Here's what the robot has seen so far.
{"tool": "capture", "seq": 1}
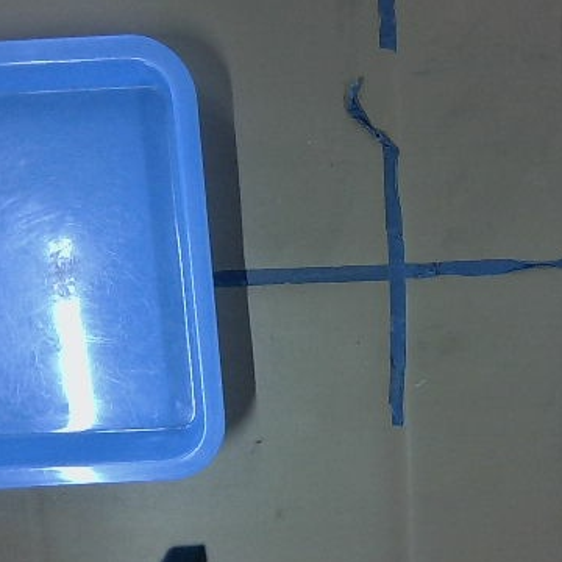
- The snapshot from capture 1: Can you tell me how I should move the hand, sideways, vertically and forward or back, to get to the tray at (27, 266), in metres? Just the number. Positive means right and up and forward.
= -0.230, 0.044, 0.304
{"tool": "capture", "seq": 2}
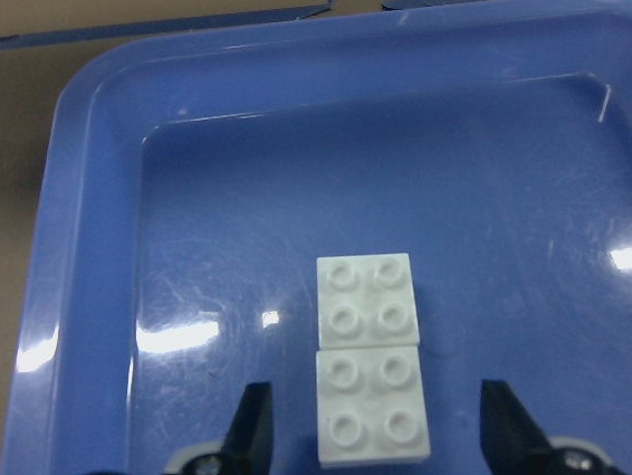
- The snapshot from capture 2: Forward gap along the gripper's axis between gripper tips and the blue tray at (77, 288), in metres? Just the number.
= 0.012
